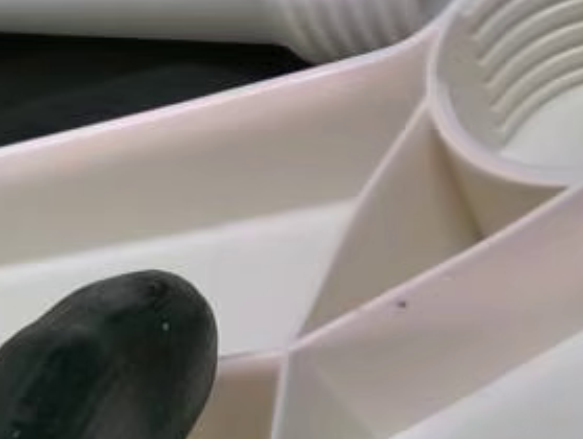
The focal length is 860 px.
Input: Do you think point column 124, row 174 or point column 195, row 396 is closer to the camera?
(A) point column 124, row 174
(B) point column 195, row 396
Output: (B)
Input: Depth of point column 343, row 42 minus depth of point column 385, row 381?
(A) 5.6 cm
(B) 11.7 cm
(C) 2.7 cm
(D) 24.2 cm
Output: (C)
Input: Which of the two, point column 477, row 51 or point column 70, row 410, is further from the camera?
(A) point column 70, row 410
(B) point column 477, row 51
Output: (B)
